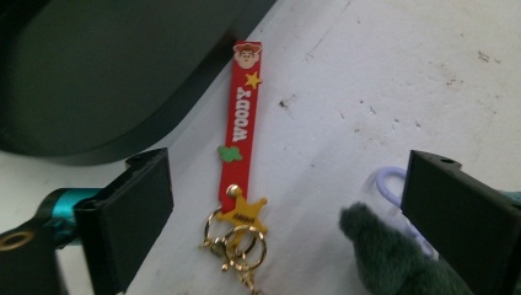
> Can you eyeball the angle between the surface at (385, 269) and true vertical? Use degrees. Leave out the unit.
76
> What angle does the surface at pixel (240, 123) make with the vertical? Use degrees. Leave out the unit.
80
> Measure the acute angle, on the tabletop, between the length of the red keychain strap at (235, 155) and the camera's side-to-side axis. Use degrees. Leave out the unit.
84
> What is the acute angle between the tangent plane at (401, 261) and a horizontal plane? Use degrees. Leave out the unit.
9
